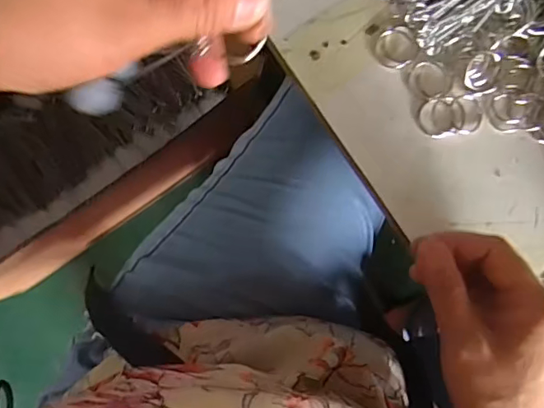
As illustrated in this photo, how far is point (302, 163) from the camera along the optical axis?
0.386 metres

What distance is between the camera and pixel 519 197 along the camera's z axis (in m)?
0.340

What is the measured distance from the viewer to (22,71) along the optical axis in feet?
0.526

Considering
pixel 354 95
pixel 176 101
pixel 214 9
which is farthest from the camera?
pixel 176 101

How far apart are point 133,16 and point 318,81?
0.184 meters

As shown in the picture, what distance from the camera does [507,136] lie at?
1.115ft

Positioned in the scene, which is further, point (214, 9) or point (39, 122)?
point (39, 122)

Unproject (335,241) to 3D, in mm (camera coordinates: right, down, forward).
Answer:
(50, 29, 410)

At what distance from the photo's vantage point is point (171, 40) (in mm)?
178

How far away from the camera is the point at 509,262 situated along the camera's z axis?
0.272m

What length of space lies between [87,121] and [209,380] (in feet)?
2.075

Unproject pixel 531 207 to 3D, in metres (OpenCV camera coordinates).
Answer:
(0.169, 0.002, 0.340)

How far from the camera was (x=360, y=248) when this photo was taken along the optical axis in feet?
1.435

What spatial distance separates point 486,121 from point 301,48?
0.129 meters

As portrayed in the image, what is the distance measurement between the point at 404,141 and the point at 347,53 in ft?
0.218

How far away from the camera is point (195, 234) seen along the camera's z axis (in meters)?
0.402

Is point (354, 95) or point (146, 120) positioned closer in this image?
point (354, 95)

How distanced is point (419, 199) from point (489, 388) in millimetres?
121

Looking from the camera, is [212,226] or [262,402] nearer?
[262,402]

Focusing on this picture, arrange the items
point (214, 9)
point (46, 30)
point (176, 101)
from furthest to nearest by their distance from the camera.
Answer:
point (176, 101) → point (214, 9) → point (46, 30)

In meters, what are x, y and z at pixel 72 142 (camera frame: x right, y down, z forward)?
(-0.311, -0.095, 0.811)

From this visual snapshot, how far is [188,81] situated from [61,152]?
0.753 feet

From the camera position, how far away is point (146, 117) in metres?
0.780
